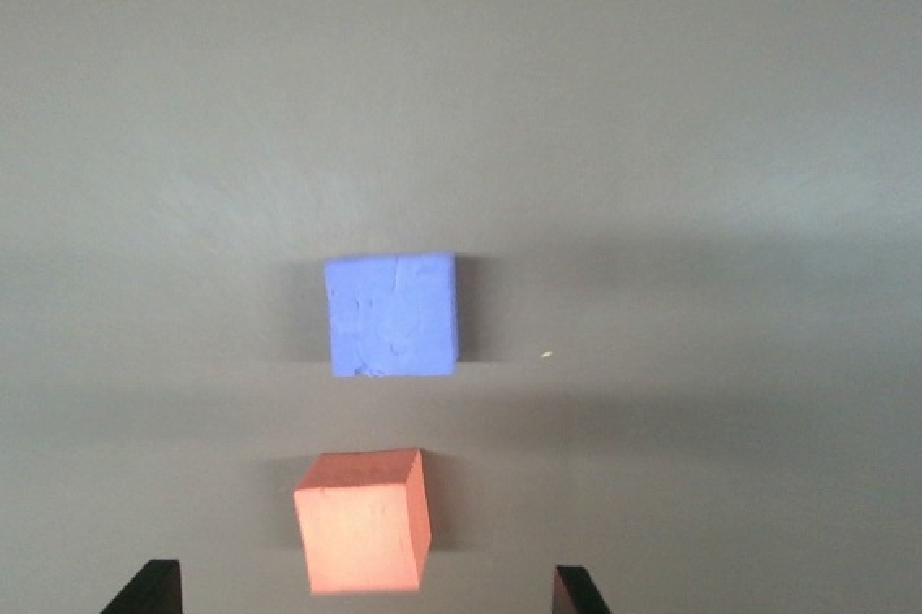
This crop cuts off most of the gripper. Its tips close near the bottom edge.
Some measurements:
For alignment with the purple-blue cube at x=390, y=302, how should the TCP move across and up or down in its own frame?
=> Right: 0.002 m, up: 0.078 m.
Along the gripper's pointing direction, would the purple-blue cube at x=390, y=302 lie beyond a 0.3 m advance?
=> No.
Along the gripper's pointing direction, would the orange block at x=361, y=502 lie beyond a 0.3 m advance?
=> No.
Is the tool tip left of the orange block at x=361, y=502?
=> No.
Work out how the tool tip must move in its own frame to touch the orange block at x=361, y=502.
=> Left: 0.015 m, down: 0.028 m, forward: 0.171 m.
